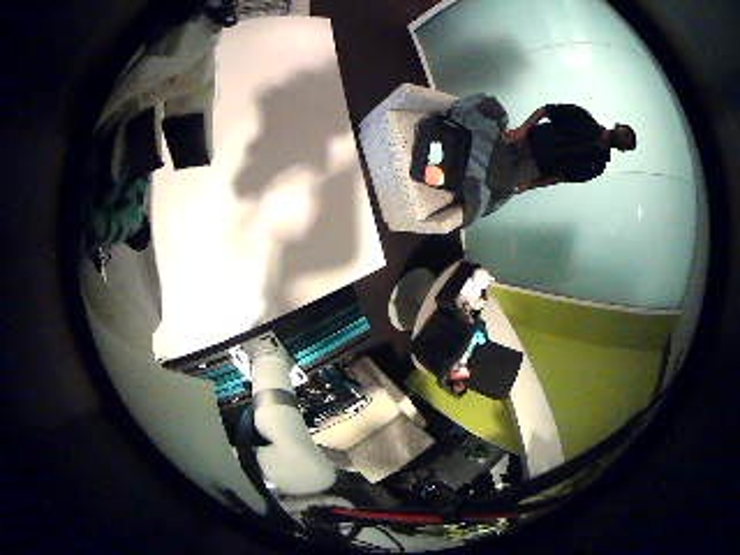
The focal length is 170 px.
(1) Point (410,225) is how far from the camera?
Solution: Close to 106.4 cm.
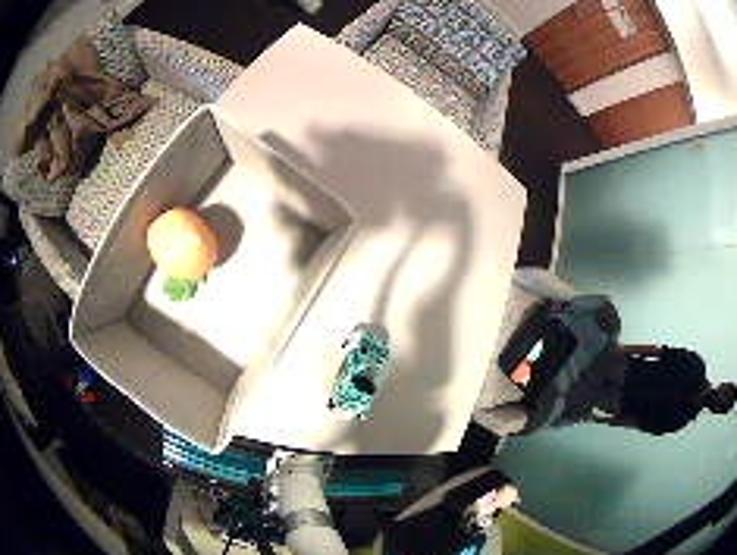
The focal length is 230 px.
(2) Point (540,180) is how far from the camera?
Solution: Close to 192.5 cm.
